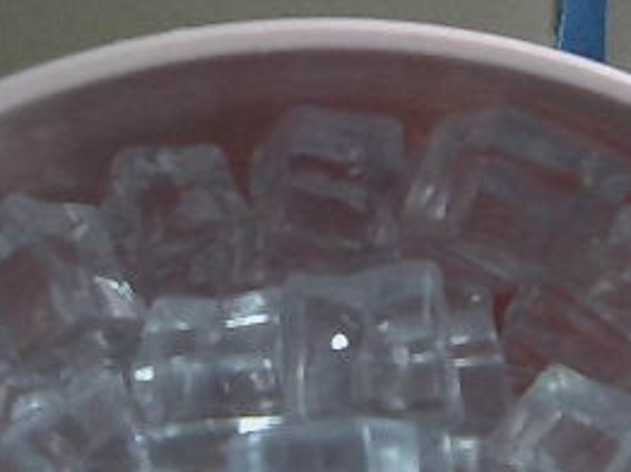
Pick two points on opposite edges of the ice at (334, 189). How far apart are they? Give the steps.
True size ≈ 2.4 cm
Opposite edges: (251, 189), (400, 189)
Size in the image = 400 − 251 = 149 px
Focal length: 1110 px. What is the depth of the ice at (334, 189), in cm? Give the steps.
Distance = focal length × true size / size in the image = 1110 × 2.4 / 149 = 17.9 cm
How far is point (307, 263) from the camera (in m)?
0.178
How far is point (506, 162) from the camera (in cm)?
16.2
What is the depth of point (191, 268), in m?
0.180
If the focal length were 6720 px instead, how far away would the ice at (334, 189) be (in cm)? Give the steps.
Distance = focal length × true size / size in the image = 6720 × 2.4 / 149 = 108.2 cm
